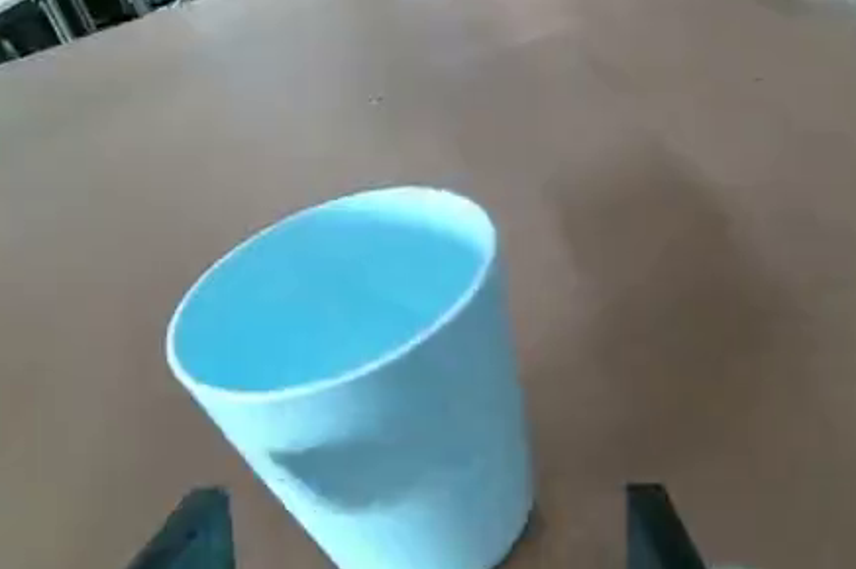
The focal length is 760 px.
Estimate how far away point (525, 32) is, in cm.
56.8
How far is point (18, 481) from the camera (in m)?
0.27
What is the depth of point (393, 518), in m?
0.16
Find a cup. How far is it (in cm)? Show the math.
Position in the image: (344, 344)
Opposite edges: (274, 226), (523, 528)
Span in pixels = sqrt((523 - 274)^2 + (528 - 226)^2) = 391 px
Real span: about 9.9 cm
Distance = focal length * real span / span in pixels = 760 * 9.9 / 391 = 19.2 cm
